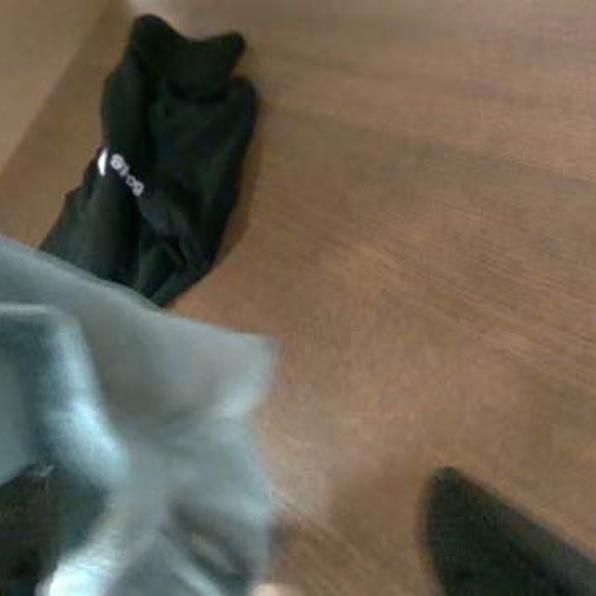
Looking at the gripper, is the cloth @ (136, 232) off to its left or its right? left
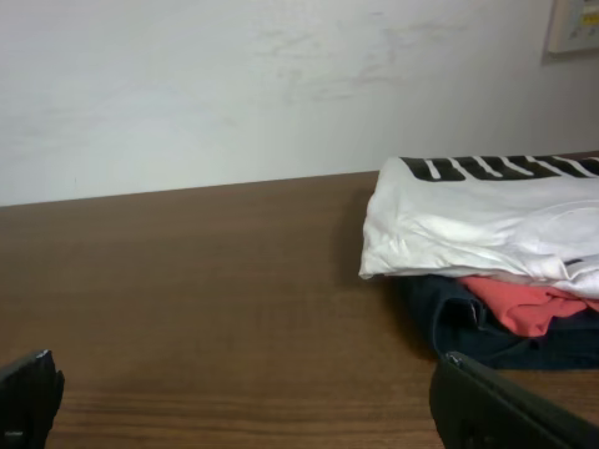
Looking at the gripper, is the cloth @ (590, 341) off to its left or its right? right
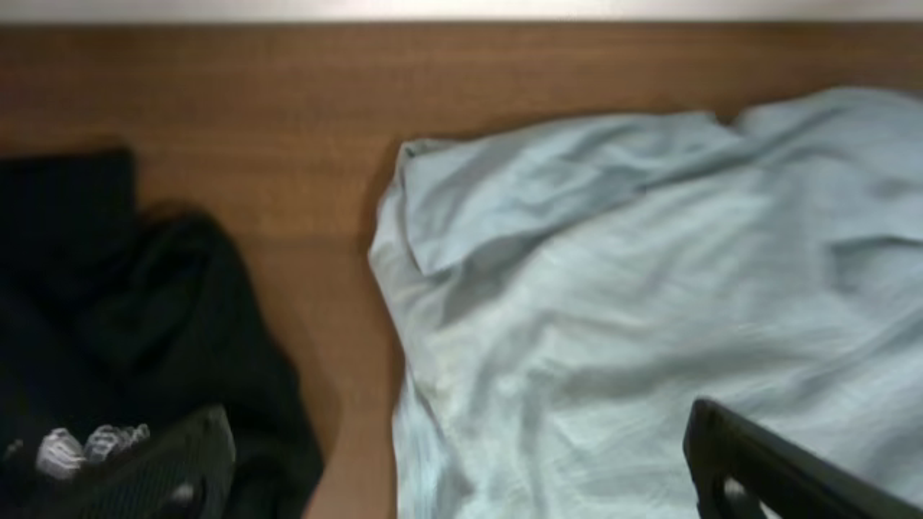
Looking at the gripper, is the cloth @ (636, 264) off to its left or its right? right
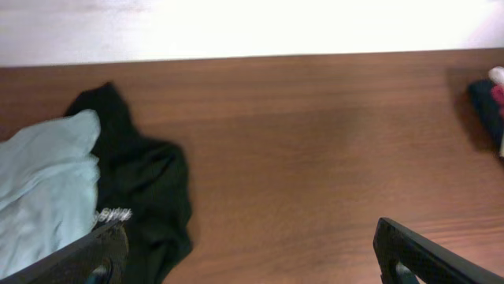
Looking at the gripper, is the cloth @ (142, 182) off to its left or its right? left
